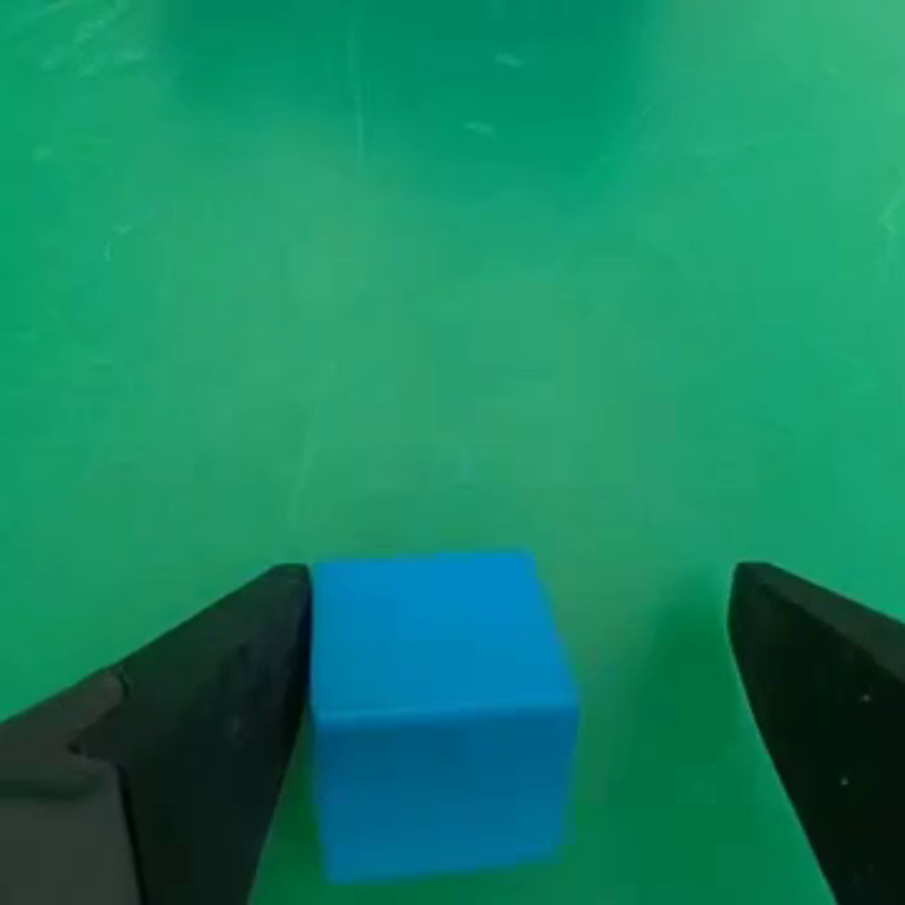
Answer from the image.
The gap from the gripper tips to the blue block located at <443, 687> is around 0.026 m.
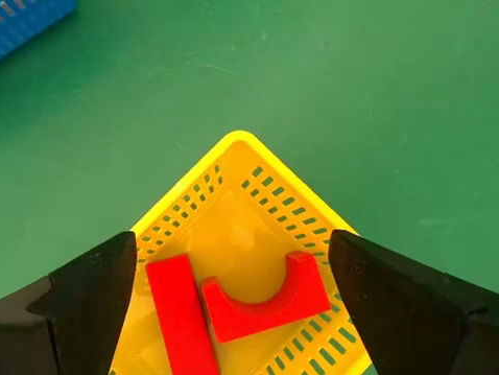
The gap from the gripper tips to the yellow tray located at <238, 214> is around 0.095 m.
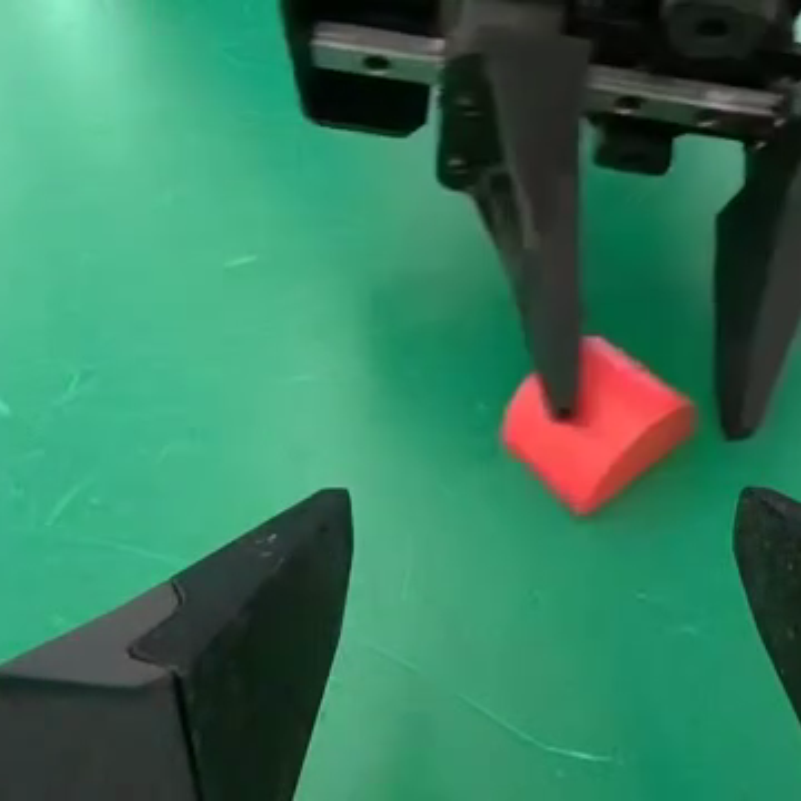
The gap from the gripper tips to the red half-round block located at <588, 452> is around 0.053 m.
